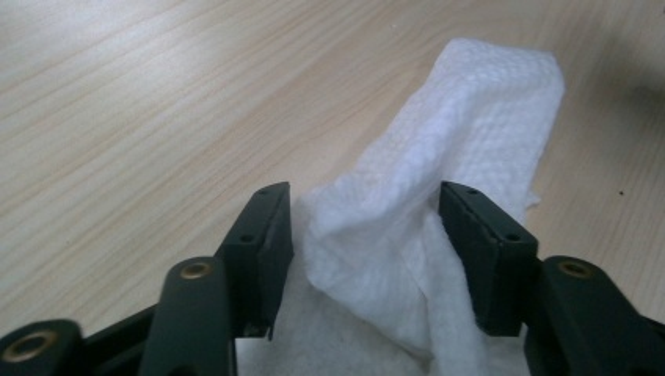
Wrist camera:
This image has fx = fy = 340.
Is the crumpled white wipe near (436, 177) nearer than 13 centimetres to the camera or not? yes
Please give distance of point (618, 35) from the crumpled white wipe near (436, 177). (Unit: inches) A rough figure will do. Around 6 inches, point to point.
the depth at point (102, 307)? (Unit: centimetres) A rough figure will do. Its depth is about 10 centimetres.
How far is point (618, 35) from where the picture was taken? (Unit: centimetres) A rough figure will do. It's 17 centimetres away.
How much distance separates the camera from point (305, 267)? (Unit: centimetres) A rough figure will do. I'd say 9 centimetres.
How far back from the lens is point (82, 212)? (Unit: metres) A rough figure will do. That's 0.11 metres.
